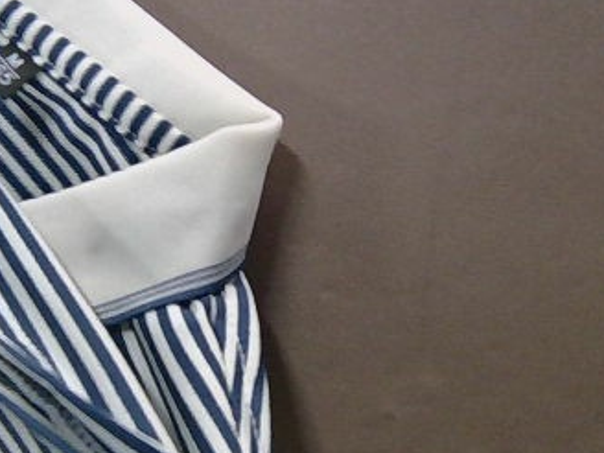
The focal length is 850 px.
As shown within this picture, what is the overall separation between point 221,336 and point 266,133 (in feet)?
0.191

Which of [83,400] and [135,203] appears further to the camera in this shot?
[135,203]

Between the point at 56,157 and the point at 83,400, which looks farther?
the point at 56,157

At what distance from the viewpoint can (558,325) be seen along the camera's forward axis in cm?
21.5

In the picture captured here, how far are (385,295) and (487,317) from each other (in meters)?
0.025

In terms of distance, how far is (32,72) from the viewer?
251 millimetres

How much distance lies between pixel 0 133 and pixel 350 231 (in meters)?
0.110

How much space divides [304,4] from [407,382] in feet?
0.341

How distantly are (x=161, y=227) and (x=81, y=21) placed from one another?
6.0cm

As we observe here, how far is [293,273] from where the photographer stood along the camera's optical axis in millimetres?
227

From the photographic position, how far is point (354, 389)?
222 mm

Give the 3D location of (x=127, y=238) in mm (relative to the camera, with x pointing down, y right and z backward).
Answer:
(3, -49, -237)

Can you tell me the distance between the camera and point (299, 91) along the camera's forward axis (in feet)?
0.758

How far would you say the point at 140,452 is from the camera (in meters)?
0.211

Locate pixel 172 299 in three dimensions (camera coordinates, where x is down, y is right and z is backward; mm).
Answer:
(20, -35, -230)

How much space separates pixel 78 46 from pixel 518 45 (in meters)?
0.113

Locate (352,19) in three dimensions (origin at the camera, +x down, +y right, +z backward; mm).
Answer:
(-55, 13, -231)

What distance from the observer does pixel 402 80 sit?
0.227 metres

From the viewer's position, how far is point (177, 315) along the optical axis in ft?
0.775

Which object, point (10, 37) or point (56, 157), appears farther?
point (56, 157)

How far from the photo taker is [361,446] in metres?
0.221
